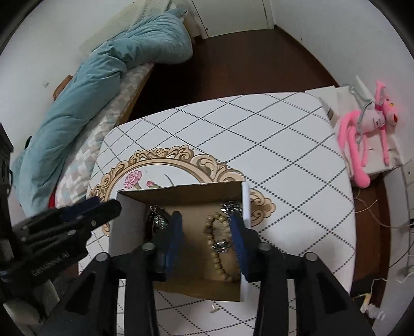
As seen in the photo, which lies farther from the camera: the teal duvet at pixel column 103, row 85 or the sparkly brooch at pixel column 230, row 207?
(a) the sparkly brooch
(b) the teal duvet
b
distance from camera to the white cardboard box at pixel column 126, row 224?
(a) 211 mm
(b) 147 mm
a
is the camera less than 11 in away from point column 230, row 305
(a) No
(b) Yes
b
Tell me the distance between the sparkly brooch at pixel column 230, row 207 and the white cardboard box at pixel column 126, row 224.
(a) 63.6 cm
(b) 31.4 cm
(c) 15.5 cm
c
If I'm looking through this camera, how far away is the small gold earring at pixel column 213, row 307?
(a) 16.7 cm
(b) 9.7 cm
a
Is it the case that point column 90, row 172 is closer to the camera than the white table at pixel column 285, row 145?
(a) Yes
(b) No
b
